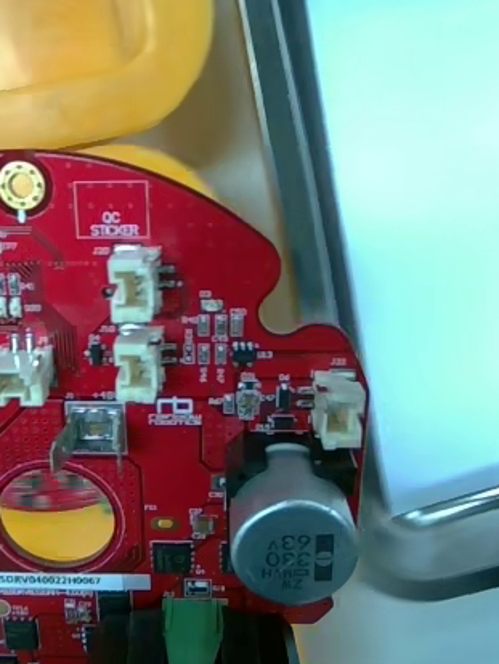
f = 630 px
Check whether the board at [100, 384] lies at a greater depth than pixel [405, 26]. Write 1 for yes and 0 for no.
=> 0
Of the tray at [294, 182] and pixel [108, 334], is the latter farther from the camera? Write 1 for yes and 0 for no.
=> 0
Pixel [340, 153] is less than 0.5 meters from camera, true? Write 1 for yes and 0 for no.
=> 1
Could you work out the distance between the tray at [294, 182] and the board at [100, 384]? Report lengths in m. Tell me briefly.
=> It's about 0.121 meters.
Measure pixel [405, 26] to pixel [408, 174], straight line. Report lengths in m. Tell me briefly.
=> roughly 0.049 meters
